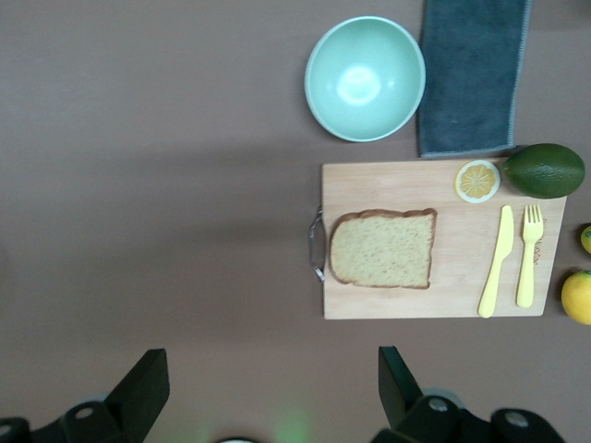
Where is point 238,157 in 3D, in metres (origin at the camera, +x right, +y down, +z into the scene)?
(-0.079, -0.088, 0.481)

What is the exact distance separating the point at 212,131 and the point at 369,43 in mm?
222

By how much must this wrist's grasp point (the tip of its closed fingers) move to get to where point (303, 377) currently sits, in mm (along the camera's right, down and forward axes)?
(21, 196, 426)

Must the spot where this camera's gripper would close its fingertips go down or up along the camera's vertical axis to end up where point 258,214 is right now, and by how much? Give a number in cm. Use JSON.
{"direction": "up", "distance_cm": 7.2}

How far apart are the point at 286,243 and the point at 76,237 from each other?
0.313m

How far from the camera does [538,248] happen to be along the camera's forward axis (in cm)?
49.8

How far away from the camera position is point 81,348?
58.8 centimetres

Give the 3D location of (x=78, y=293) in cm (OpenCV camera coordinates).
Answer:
(-34.4, 11.1, 55.5)

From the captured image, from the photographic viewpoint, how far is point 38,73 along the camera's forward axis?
1.495 ft

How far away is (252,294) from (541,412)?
0.524m

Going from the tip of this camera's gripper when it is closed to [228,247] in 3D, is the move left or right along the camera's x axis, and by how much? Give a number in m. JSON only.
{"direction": "left", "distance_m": 0.090}

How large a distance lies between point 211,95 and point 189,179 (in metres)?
0.116

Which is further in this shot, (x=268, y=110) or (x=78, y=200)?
(x=78, y=200)

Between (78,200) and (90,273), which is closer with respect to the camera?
(78,200)

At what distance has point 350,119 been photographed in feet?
1.452

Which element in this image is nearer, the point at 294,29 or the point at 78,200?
the point at 294,29

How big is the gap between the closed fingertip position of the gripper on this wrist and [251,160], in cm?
35.3

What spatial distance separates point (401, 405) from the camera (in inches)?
4.52

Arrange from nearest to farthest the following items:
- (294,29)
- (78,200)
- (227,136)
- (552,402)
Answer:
(294,29), (227,136), (78,200), (552,402)

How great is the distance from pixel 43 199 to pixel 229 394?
0.422 m

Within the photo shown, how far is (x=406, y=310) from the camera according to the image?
535 millimetres

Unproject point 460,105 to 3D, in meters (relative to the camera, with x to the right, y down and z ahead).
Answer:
(0.206, -0.149, 0.450)

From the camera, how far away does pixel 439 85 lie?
44.3 centimetres

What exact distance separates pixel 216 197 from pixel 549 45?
45.9 centimetres

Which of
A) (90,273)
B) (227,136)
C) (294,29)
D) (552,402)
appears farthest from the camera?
(552,402)

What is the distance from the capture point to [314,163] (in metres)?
0.482

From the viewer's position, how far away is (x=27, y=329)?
0.579 m
